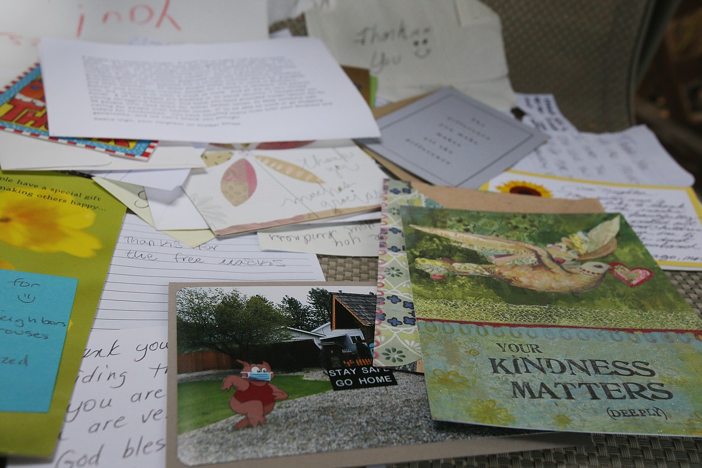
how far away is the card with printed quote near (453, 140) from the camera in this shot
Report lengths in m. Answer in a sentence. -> Its depth is about 0.533 meters.
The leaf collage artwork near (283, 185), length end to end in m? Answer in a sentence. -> That's around 0.125 meters.
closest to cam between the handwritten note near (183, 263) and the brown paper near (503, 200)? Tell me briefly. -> The handwritten note.
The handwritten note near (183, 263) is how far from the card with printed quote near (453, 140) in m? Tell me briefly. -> roughly 0.228 meters
